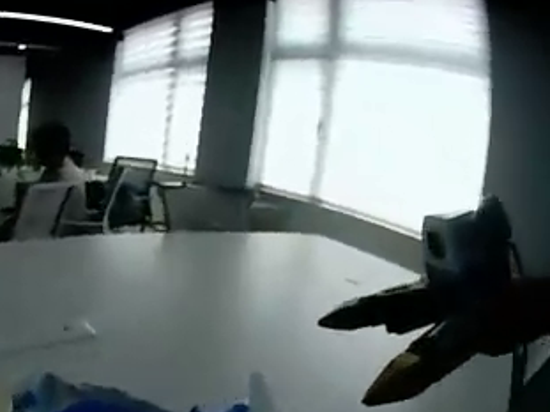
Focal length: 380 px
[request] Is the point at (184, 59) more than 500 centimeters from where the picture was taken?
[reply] No.
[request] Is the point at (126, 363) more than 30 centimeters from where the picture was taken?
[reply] Yes.
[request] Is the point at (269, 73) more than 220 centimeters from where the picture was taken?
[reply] Yes.
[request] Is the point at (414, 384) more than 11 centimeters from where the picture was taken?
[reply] Yes.
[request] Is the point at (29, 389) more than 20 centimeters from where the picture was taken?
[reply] Yes.
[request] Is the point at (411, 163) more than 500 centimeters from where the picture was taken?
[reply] No.
